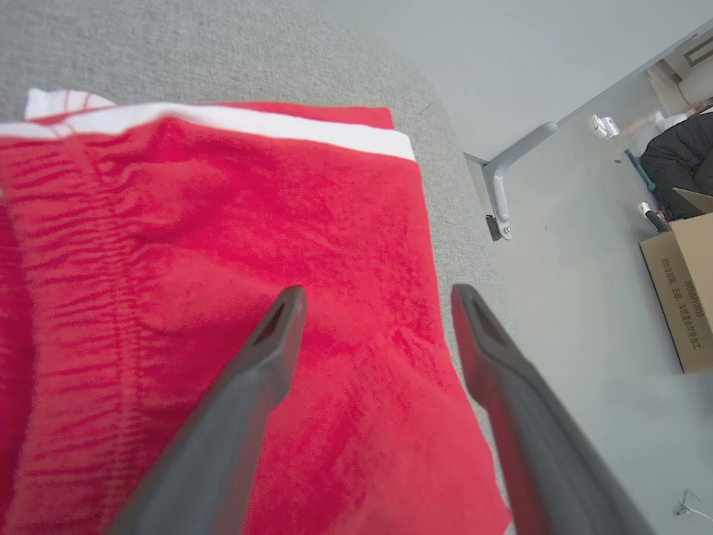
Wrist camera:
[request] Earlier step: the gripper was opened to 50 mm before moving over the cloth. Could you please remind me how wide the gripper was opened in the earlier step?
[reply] The gripper was opened to 50 mm.
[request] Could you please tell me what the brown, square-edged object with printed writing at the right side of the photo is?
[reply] A cardboard box
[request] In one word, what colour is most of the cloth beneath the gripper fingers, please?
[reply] Red
[request] how far away is the point at <113, 243> from the camera in this shot
Tell me briefly.
[reply] Looks like 8.0 centimeters.
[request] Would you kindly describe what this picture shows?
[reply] A gripper's two fingers are held over a piece of fabric with a pale stripe lying on a grey surface, with a pale floor and some items beyond it.
[request] i need the depth for the point at <256, 220>
Tell me briefly.
[reply] Maybe 11.1 centimeters.
[request] Is the grey desk @ <185, 45> more in the foreground than the point at <120, 196>?
[reply] No.
[request] Tell me how far into the scene the point at <297, 183> sits, measured from the camera. Tell me briefly.
[reply] It's roughly 11.6 centimeters from the lens.
